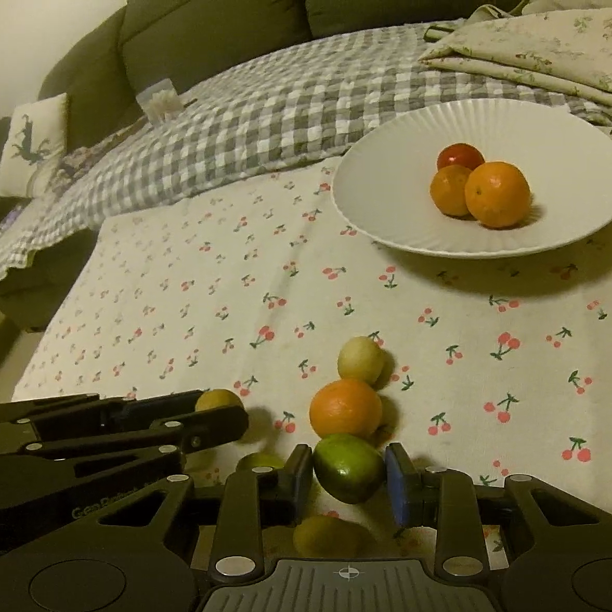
the white plate or the green fruit at (348, 468) nearer to camera
the green fruit

Which of the two, the red fruit at (460, 156) or the pale yellow fruit at (361, 360), is further from the camera?
the red fruit

How much is the width of the green fruit at (348, 468)?
approx. 2.8 centimeters

Not the pixel distance, the real one: how far is the pale yellow fruit at (361, 360) from the red fruit at (460, 156)?
approx. 17.0 centimeters

